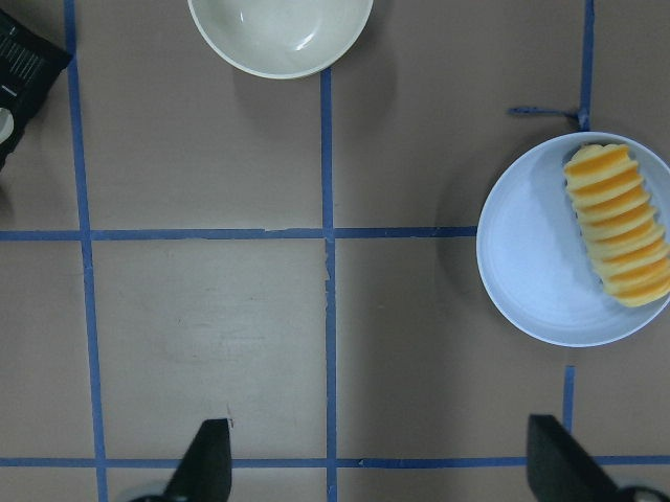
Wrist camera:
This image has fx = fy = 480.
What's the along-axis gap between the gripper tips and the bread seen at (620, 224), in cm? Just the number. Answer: 27.0
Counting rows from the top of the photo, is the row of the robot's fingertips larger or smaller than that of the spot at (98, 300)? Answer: larger
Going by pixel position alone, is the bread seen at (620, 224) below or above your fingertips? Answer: above
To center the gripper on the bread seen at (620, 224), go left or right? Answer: right
